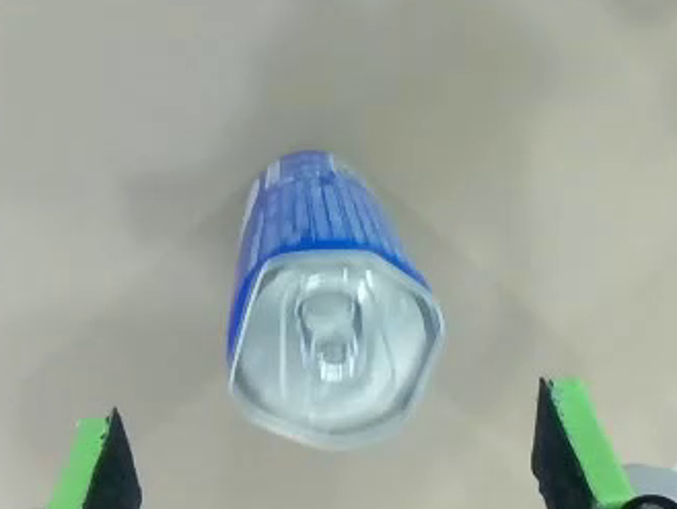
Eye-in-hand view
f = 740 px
Question: Which one is closer up, the spot at pixel (163,143) or the spot at pixel (149,501)? Use a full sentence.
Answer: Of the spot at pixel (163,143) and the spot at pixel (149,501), the lower depth value goes to the spot at pixel (163,143).

Question: what is distance of the spot at pixel (488,116) to the camera
[inches] Use a full sentence.
Answer: Along the camera's viewing axis, the spot at pixel (488,116) is 11.5 inches out.

Question: what depth is the spot at pixel (394,114) at
[inches] Use a full sentence.
Answer: The spot at pixel (394,114) sits 11.4 inches from the camera.

Question: I want to know how far the spot at pixel (171,233) is from the camera. [inches] Use a full sentence.
Answer: The camera is separated from the spot at pixel (171,233) by 11.7 inches.

Question: I need the actual distance from the spot at pixel (394,114) to the spot at pixel (149,501), not the on-screen one. [inches] Use a full sentence.
Answer: A string stretched from the spot at pixel (394,114) to the spot at pixel (149,501) would measure 8.3 inches.

Question: What is the depth value of the spot at pixel (461,102)? [inches] Use a full sentence.
Answer: In this image, the depth of the spot at pixel (461,102) is roughly 11.4 inches.

